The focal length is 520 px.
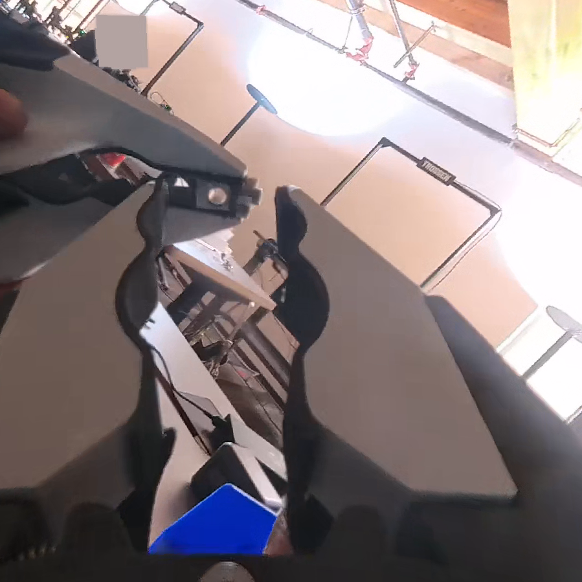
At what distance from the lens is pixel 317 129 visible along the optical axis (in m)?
4.84

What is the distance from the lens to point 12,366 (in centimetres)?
7.6

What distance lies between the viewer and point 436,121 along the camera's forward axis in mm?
4438

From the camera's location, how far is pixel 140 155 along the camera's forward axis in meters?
0.14

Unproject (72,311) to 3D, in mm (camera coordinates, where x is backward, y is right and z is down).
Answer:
(-86, -38, 3)

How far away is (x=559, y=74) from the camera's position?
3107mm

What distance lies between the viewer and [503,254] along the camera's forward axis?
13.307 feet

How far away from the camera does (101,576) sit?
0.174ft

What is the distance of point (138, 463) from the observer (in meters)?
0.07

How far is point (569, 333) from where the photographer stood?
3.55 metres
